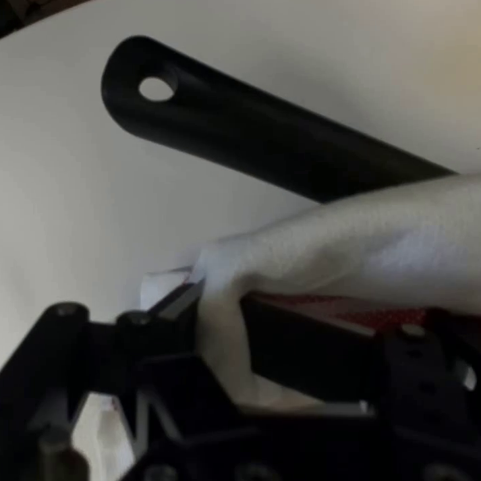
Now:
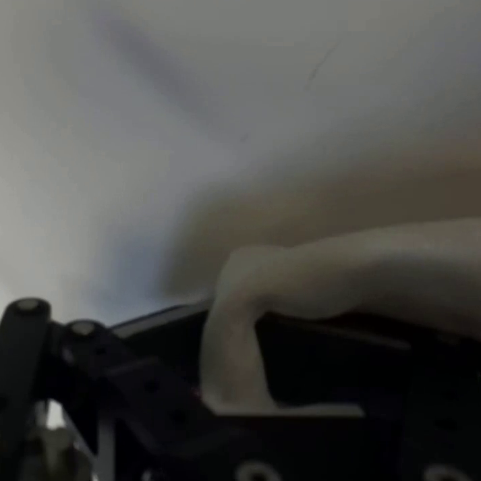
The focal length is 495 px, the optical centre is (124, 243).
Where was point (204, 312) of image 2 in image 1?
on the gripper
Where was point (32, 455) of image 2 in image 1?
on the gripper
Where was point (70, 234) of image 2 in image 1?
hidden
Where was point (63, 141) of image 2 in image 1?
[95, 296]
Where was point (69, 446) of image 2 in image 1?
on the gripper
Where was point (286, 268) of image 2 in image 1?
moved
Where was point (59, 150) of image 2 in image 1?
[90, 301]
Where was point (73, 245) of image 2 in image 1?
hidden
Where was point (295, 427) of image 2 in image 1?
on the gripper
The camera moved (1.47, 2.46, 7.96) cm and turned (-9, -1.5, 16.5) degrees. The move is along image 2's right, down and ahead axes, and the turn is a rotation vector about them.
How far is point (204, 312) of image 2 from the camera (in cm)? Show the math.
Same point in image 1: it moves with the camera, so can't triangulate
Depth ≈ 13.6 cm
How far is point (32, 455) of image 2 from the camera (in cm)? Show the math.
Same point in image 1: it moves with the camera, so can't triangulate
Depth ≈ 8.7 cm
